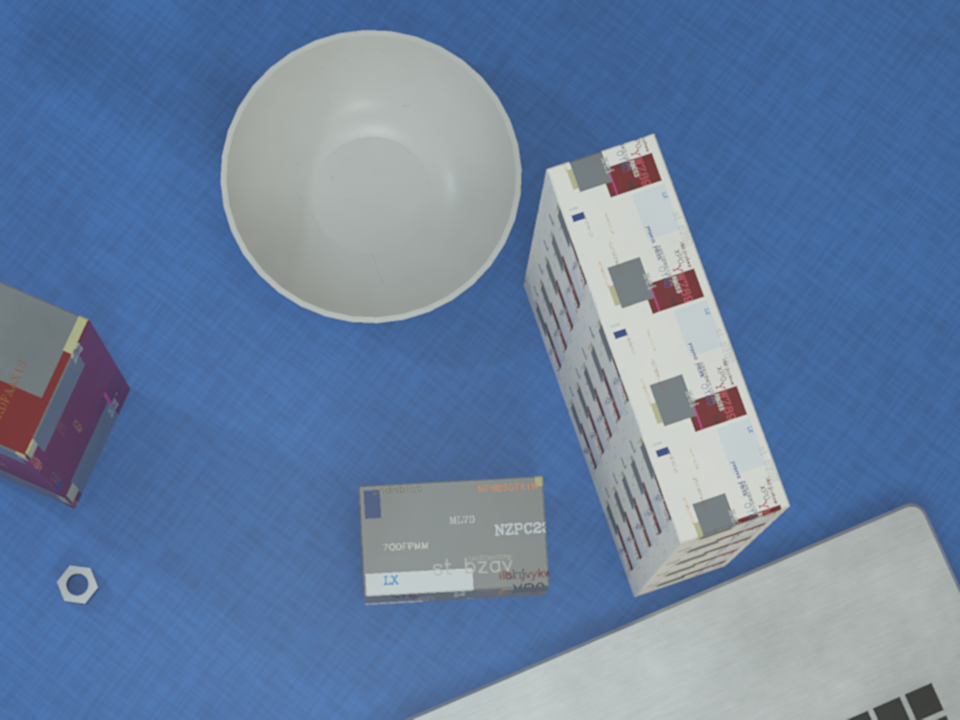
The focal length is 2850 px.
The camera depth at the bowl at pixel <371, 176> is one hundred fifty-nine centimetres.
The z-distance from the camera to the box at pixel <453, 540> is one hundred fifty centimetres.
The direct distance between the box at pixel <453, 540> and the nut at pixel <69, 576> works out to twenty-one centimetres.
The spot at pixel <762, 601> appears at a camera distance of one hundred fifty-four centimetres.
The estimated distance from the spot at pixel <591, 436> to the bowl at pixel <371, 176> is twenty-one centimetres.
Seen from the camera, the nut at pixel <69, 576> lies at a depth of one hundred fifty-four centimetres.
